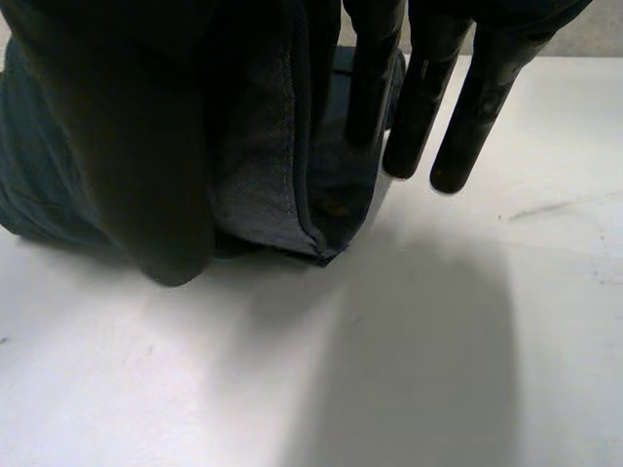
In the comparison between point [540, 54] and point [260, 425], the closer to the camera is point [260, 425].
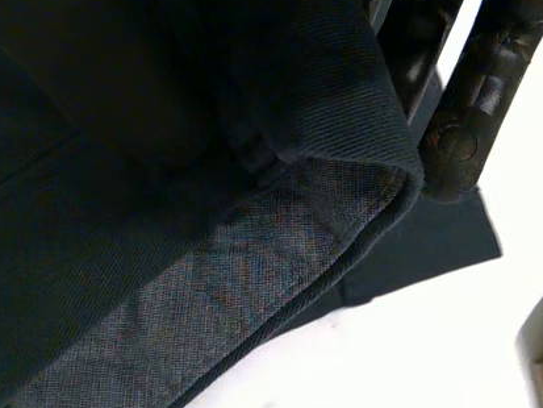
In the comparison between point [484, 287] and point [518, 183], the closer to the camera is point [484, 287].
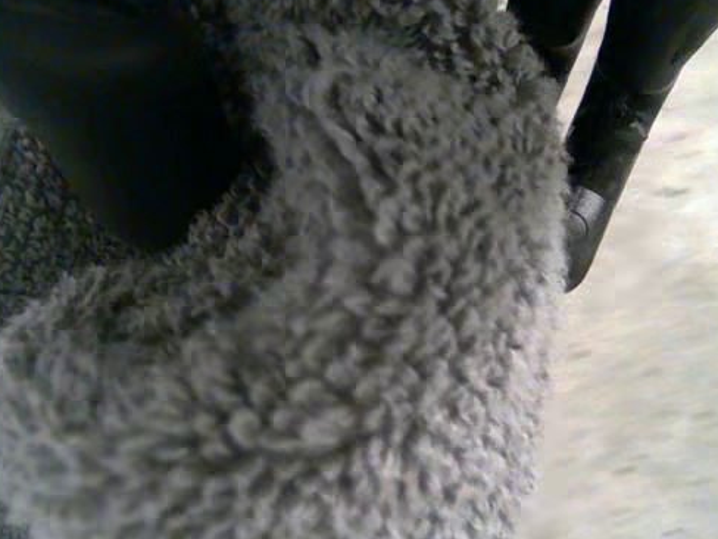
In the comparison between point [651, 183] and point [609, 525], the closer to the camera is point [609, 525].
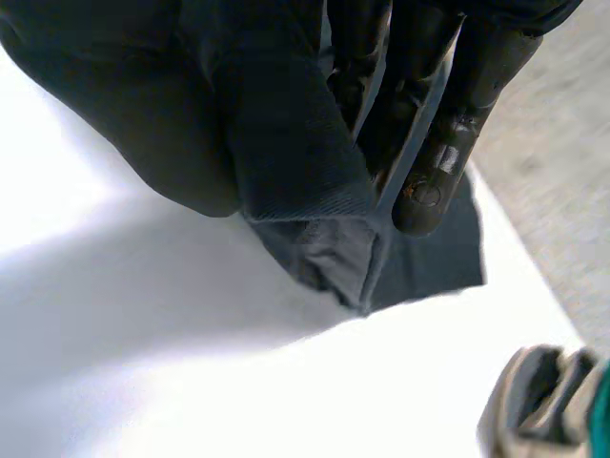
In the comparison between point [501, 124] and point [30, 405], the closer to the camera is point [30, 405].
